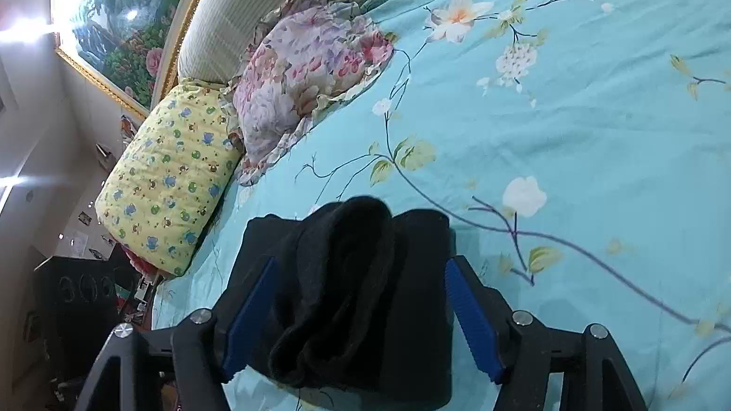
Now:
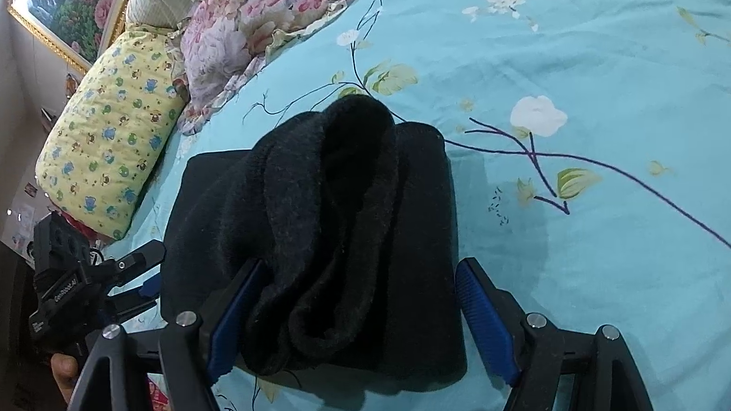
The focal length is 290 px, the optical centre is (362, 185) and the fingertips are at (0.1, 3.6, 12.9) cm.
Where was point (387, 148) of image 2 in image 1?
[385, 235]
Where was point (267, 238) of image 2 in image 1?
[298, 294]
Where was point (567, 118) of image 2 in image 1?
[546, 199]
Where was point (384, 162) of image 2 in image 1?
[384, 243]
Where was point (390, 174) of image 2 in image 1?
[388, 252]
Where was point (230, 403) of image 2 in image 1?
out of view
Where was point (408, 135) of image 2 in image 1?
[412, 220]
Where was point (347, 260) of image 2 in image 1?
[354, 311]
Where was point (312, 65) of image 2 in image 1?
[353, 133]
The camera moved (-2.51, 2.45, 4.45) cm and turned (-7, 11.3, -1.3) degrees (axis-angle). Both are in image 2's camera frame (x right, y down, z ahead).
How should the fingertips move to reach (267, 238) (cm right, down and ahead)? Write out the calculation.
Same point in image 1: (298, 294)
Lens distortion: too large to triangulate
Depth ≈ 11.0 cm
Right of the camera ≈ -3.8 cm
Down from the camera ≈ 2.1 cm
Offset = (right, down, depth) - fingertips = (-3.8, 2.1, 11.0) - (0.1, 3.6, 12.9) = (-3.9, -1.5, -1.9) cm
Between the fingers? no
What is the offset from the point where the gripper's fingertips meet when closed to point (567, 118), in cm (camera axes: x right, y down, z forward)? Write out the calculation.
Same point in image 1: (546, 199)
Lens distortion: too large to triangulate
Depth ≈ 11.4 cm
Right of the camera ≈ 10.1 cm
Down from the camera ≈ -3.3 cm
Offset = (right, down, depth) - fingertips = (10.1, -3.3, 11.4) - (0.1, 3.6, 12.9) = (10.0, -6.9, -1.5) cm
Between the fingers? no
